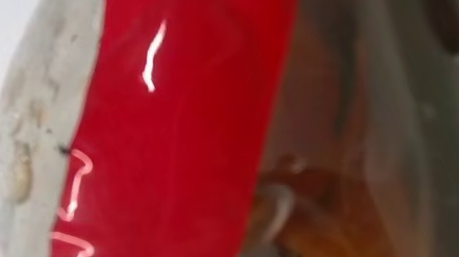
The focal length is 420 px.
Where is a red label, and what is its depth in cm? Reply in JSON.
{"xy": [167, 146], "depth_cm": 12.4}
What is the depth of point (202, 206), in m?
0.124
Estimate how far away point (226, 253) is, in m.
0.126
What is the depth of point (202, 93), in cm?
13.0
